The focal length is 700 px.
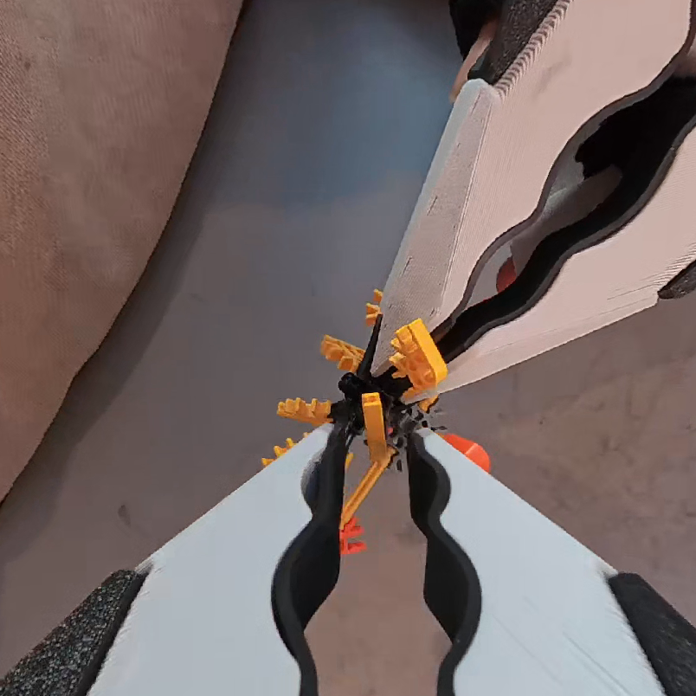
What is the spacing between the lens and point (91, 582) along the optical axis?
0.25 m

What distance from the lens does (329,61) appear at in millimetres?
302

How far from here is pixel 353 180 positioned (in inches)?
11.03

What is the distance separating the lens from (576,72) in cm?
14.9

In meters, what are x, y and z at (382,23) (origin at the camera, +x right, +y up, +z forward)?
(0.014, 0.116, 0.302)

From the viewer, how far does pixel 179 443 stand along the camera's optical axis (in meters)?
0.26

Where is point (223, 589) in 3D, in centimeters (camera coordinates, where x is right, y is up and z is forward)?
(-1.7, -3.3, 8.9)

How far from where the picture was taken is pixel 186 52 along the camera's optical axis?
0.28 m

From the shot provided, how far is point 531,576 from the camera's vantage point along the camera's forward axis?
90 mm

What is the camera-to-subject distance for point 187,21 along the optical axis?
0.27 m

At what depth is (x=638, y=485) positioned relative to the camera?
21.2 cm
